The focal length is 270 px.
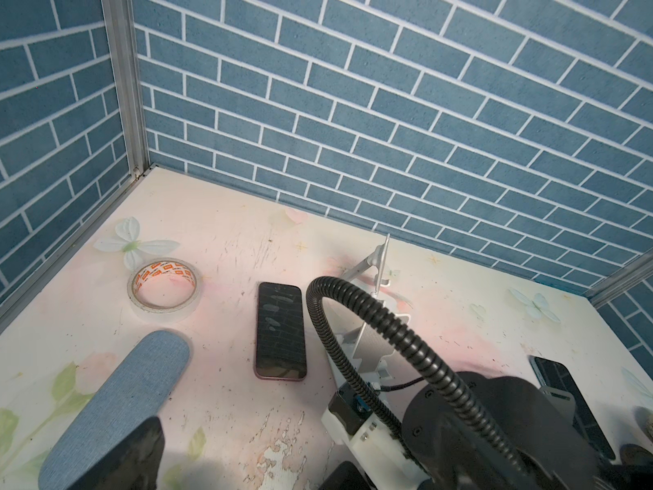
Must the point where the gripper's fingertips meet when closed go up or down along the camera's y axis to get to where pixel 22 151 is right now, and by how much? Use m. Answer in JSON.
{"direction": "up", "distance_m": 0.173}

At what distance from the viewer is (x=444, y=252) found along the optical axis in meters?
0.757

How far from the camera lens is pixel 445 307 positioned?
569mm

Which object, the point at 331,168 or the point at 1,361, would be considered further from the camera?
the point at 331,168

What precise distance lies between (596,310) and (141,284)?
3.597 feet

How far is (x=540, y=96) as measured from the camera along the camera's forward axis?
21.37 inches

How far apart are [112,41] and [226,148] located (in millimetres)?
233

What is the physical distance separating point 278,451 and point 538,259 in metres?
0.779

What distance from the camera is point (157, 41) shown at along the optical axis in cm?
47.8

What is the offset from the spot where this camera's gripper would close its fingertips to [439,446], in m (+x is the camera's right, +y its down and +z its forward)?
(0.047, 0.003, 0.000)

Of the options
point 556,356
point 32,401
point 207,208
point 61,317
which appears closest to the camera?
point 32,401

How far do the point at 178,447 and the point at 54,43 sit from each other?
19.78 inches

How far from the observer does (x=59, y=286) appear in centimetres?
32.7

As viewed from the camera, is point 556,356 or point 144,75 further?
point 556,356

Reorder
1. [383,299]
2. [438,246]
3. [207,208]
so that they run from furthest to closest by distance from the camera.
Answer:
[438,246]
[207,208]
[383,299]

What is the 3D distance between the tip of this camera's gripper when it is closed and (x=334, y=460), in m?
0.280

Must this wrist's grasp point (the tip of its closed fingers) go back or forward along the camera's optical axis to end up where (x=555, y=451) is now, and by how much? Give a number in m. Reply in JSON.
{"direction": "forward", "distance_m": 0.053}

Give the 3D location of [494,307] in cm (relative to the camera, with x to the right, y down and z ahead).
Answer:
(35.7, 12.9, 62.6)

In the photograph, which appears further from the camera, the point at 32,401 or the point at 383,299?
the point at 383,299

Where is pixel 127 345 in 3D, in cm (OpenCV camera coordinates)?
(-24.8, 11.7, 30.9)

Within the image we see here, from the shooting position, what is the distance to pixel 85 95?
1.363ft

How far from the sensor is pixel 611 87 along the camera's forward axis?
0.538 metres

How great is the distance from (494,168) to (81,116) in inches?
29.92

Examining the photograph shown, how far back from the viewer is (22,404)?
23.5 centimetres

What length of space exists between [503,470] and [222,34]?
1.973 ft

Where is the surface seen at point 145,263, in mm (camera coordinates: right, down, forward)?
(-261, 26, 369)

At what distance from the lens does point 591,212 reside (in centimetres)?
68.3
